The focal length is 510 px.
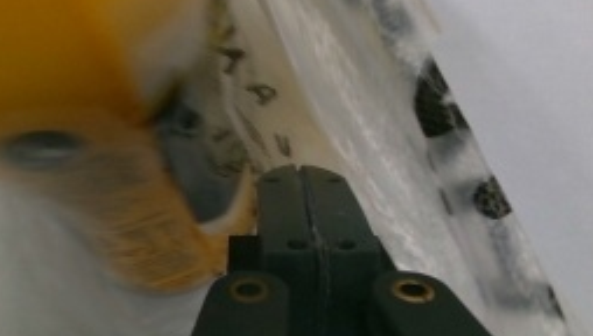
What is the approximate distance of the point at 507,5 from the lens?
0.217 m

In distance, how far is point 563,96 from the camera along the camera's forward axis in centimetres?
20.2

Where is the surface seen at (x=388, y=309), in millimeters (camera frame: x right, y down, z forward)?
(12, 18, 67)

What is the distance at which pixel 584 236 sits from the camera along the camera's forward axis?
7.10 inches

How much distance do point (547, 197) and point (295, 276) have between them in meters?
0.139

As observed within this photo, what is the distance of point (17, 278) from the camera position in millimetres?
164

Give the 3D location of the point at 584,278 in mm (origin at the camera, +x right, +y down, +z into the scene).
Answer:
(95, 37, 175)

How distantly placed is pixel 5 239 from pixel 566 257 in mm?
191

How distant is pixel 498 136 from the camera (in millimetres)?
194

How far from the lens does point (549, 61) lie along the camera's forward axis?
0.208 meters

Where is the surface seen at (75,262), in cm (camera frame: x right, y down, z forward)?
(-7.5, 3.2, 16.6)

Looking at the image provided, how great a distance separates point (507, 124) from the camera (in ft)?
0.644

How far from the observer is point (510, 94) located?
20.1 centimetres

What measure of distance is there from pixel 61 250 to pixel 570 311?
0.557ft

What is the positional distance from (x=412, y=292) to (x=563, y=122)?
0.154 m

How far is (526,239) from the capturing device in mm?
179
